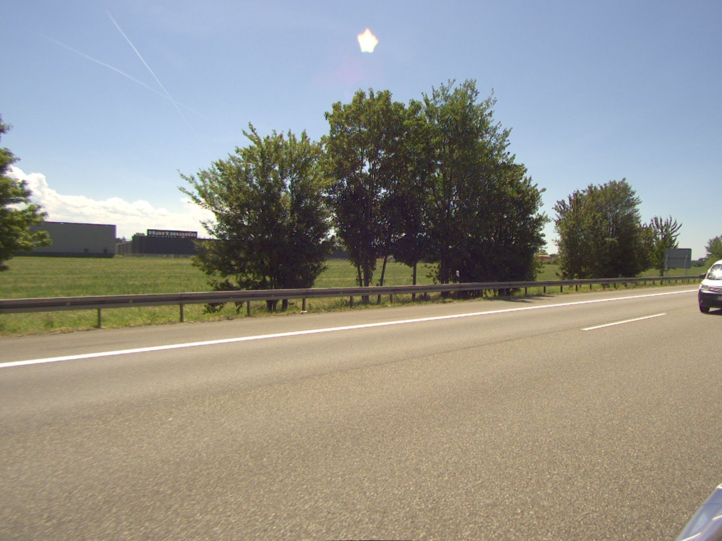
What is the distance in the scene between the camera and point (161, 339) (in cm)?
915

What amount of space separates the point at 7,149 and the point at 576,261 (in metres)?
38.3

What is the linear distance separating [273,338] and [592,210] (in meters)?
36.2

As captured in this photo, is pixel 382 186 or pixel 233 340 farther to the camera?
pixel 382 186

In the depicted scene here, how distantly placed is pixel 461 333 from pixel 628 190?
4000 cm

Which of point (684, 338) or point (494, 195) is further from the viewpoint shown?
point (494, 195)

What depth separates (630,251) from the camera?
41254 millimetres

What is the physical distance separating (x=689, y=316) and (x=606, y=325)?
3.94m

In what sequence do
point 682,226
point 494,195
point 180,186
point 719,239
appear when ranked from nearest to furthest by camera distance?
point 180,186 → point 494,195 → point 682,226 → point 719,239

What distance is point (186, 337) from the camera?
9.36 m

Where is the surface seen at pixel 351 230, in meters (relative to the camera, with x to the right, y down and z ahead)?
(-0.48, -1.94, 22.32)

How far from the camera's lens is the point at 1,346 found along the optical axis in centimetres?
853

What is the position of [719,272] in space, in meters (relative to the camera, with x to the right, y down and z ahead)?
(12.88, 0.06, 15.75)

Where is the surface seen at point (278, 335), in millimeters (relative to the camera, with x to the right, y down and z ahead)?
(-1825, 1380, 9973)

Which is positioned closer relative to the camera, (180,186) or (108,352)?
(108,352)

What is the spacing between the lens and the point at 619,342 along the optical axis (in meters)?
8.58

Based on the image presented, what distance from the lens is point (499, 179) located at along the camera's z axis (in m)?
28.9

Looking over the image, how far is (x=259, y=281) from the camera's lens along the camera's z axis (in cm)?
1828

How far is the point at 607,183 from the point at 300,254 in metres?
34.7

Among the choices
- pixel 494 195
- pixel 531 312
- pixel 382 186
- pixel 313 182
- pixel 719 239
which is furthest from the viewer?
pixel 719 239

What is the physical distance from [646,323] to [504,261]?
1845cm

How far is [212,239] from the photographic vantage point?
1848 cm

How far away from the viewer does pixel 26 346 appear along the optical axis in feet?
28.0
